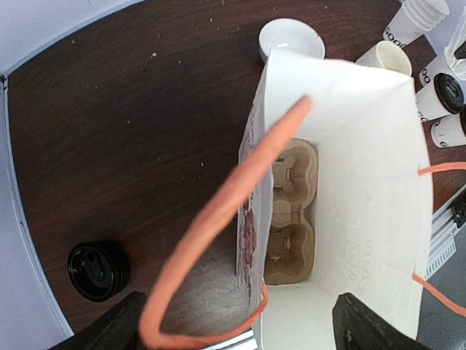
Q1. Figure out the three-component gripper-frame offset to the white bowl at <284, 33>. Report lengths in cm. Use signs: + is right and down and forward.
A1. (7.7, -17.6, 40.5)

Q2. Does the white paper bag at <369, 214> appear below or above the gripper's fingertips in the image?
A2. above

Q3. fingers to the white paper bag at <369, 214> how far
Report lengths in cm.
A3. 17.6

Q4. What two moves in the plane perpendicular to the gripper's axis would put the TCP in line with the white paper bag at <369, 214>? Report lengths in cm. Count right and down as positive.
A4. (12.4, 3.0)

